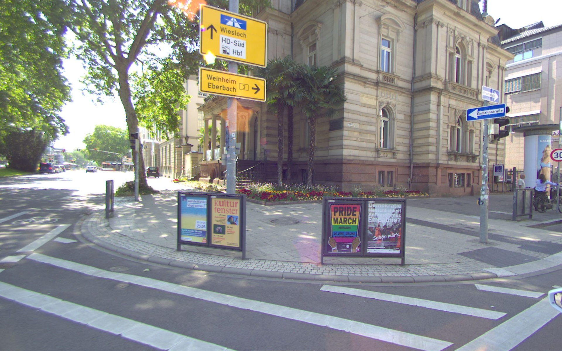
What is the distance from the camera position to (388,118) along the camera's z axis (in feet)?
60.9

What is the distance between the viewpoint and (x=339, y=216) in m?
4.91

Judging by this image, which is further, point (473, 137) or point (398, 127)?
point (473, 137)

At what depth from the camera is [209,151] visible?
914 inches

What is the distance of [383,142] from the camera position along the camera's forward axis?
19.0 m

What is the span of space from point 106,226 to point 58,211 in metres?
3.62

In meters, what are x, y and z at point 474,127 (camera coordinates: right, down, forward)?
(14.07, -3.57, 21.24)

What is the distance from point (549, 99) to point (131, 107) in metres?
41.1

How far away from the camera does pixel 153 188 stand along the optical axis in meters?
17.5

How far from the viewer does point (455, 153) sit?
19815 millimetres

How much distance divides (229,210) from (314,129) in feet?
45.5

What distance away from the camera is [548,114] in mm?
31633

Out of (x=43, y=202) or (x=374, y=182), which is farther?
(x=374, y=182)

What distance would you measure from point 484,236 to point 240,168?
14.1m

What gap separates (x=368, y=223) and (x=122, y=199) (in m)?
11.7

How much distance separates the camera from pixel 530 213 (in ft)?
38.0

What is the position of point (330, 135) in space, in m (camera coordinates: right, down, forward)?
(2.78, -2.34, 16.82)

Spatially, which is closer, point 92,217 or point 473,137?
point 92,217

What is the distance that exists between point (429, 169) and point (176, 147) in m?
29.2

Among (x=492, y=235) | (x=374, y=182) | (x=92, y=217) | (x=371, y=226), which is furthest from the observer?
(x=374, y=182)

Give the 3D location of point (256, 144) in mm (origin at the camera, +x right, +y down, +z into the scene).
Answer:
(-1930, -2294, 20688)

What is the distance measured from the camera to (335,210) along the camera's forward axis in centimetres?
489

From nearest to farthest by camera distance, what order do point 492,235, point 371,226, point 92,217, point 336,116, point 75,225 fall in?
point 371,226 < point 492,235 < point 75,225 < point 92,217 < point 336,116
